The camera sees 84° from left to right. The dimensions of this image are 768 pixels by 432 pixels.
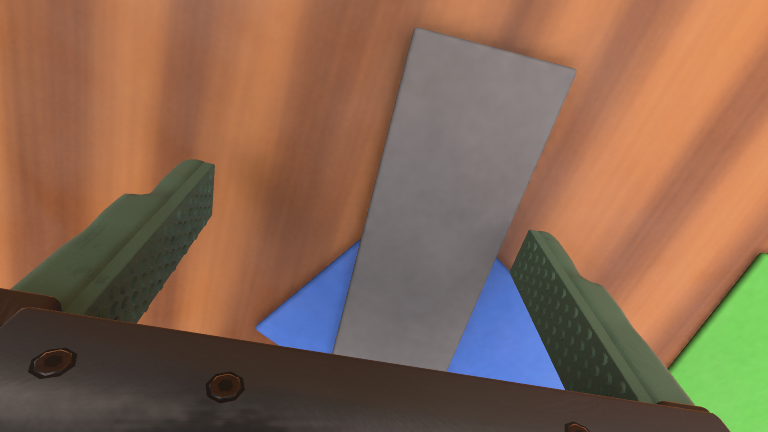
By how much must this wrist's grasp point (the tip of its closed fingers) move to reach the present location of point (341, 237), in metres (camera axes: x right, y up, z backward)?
(-0.015, -0.007, -0.036)

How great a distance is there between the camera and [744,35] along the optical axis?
0.502ft

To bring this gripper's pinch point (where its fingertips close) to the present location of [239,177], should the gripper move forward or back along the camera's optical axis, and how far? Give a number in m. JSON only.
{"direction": "forward", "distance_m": 0.022}

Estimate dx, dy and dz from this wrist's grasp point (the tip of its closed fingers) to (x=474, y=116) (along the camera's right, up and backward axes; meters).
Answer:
(0.037, 0.039, -0.005)

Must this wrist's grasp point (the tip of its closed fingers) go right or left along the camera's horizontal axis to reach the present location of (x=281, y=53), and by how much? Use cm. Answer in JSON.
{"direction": "left", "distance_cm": 3.3}

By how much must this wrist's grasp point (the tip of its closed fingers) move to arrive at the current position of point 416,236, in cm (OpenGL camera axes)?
(1.7, -0.7, -2.9)

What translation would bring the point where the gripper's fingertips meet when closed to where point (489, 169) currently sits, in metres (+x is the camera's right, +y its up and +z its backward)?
(0.045, 0.020, -0.015)

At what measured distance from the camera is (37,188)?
175 mm

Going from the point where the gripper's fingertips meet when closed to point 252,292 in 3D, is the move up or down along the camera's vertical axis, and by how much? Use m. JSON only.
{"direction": "down", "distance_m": 0.034}

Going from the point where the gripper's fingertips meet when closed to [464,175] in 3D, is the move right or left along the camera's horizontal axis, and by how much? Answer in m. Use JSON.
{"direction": "right", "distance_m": 0.035}

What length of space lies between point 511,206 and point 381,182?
5.4cm

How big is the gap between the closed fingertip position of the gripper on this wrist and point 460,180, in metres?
0.041

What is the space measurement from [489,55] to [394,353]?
5.64 inches

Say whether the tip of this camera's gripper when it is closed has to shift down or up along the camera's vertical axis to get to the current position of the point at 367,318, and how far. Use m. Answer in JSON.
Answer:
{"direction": "down", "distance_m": 0.046}

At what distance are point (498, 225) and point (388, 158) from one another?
0.055 metres

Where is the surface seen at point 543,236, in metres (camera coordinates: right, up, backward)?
(0.056, -0.007, -0.151)

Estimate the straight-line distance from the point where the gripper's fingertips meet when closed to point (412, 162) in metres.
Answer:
0.030

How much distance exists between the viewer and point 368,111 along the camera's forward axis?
163mm

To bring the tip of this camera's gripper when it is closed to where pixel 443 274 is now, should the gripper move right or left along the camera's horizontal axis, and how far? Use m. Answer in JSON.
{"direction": "right", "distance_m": 0.030}

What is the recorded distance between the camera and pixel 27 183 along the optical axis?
173 millimetres
